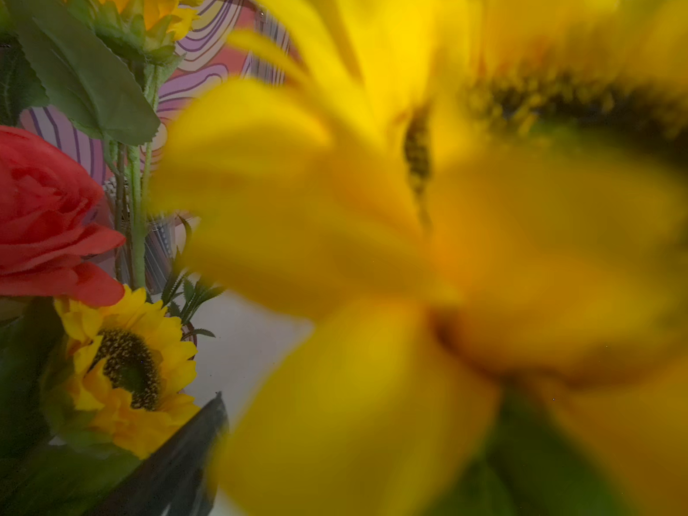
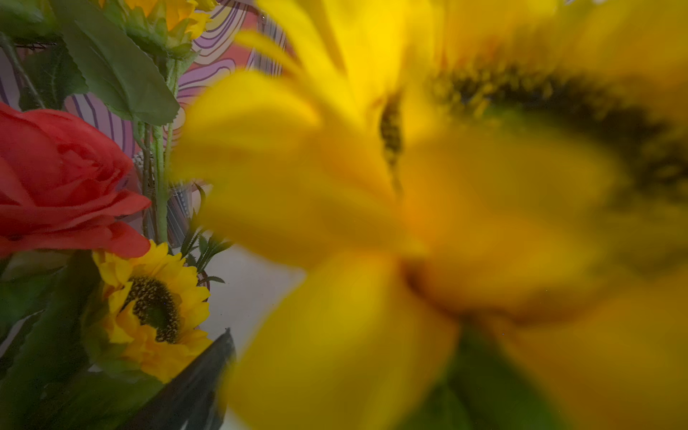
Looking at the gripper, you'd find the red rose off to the left in this shot.
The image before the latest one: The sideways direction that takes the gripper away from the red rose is right.
